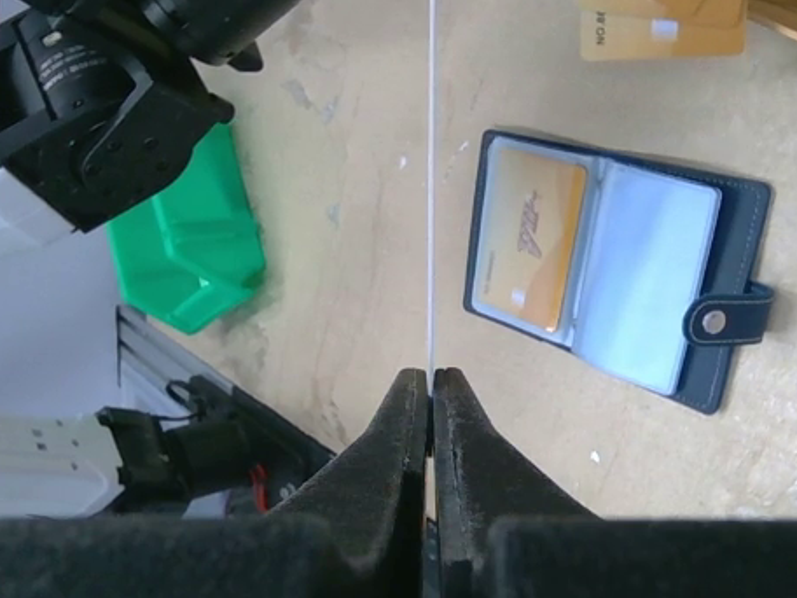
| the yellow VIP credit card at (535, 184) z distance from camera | 38.0 centimetres |
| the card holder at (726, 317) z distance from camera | 29.4 centimetres |
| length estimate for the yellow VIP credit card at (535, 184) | 8.4 centimetres |
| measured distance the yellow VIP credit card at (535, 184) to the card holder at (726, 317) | 12.5 centimetres |
